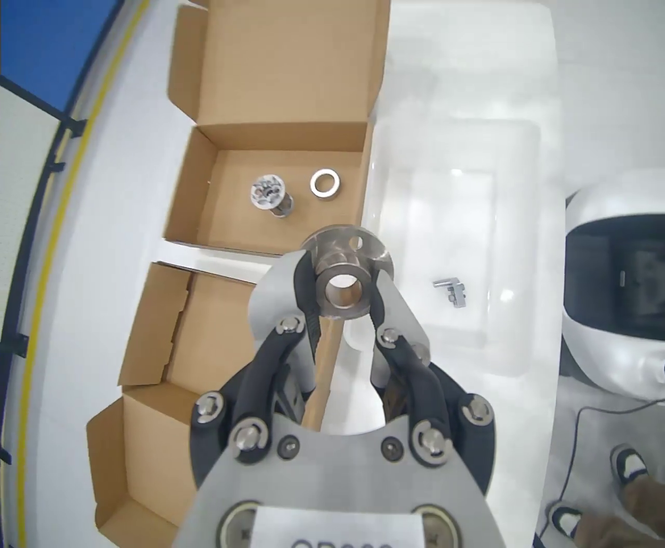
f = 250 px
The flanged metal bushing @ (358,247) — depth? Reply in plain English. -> 13.6 centimeters, roughly.
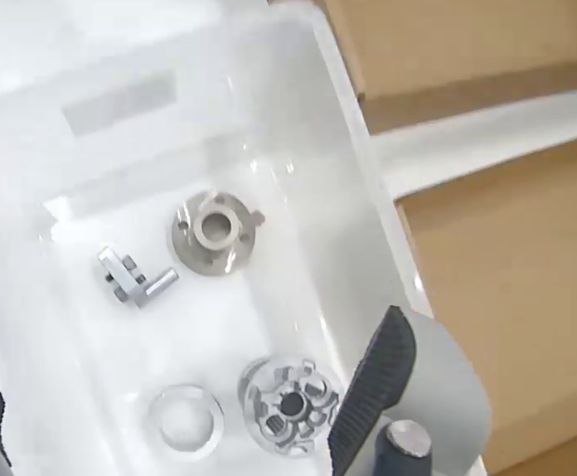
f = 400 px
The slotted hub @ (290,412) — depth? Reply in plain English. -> 22.2 centimeters, roughly.
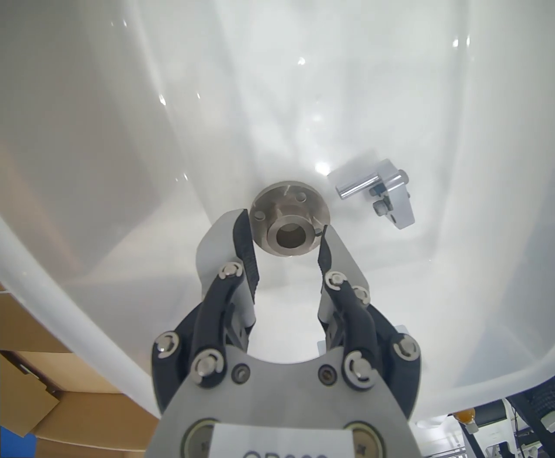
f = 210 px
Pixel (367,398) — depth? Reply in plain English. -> 5.4 centimeters, roughly.
